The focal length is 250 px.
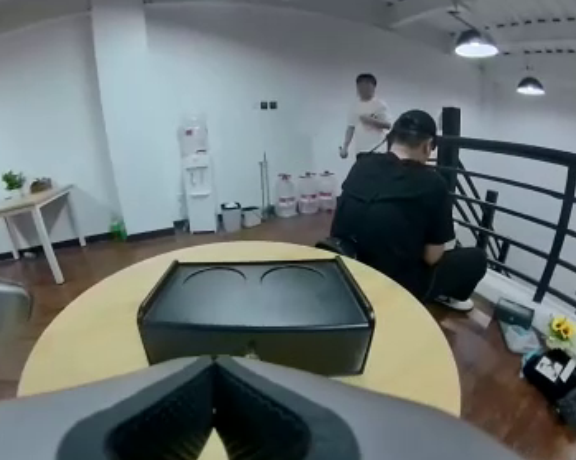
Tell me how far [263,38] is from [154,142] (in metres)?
1.780

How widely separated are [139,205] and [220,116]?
1.346 m

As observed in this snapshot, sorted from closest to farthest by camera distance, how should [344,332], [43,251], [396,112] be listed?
[344,332]
[43,251]
[396,112]

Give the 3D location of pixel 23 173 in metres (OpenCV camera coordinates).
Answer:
(-2.722, -0.645, 1.647)

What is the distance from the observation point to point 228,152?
2737 millimetres

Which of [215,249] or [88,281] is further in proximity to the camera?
[88,281]

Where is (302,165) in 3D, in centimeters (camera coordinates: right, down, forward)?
(20.6, -82.0, 322.4)

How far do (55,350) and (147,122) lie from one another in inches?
98.62

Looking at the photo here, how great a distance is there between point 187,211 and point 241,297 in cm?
267.7

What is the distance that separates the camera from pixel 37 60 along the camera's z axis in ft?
4.566

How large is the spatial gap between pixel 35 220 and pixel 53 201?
95.8cm

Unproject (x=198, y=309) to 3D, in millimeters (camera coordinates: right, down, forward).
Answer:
(-91, 85, 245)

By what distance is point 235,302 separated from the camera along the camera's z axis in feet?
0.861

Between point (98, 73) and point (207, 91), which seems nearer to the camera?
point (98, 73)

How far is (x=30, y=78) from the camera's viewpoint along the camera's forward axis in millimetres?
1412

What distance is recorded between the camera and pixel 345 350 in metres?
0.244

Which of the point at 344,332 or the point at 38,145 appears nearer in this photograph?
the point at 344,332

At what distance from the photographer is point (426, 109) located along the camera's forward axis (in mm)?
3879

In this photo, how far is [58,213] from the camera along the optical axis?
1.964 meters

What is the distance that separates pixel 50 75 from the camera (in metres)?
1.525

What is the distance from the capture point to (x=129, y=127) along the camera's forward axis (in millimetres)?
2014

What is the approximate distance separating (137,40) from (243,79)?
1.219m

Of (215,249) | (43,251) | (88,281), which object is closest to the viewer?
(215,249)
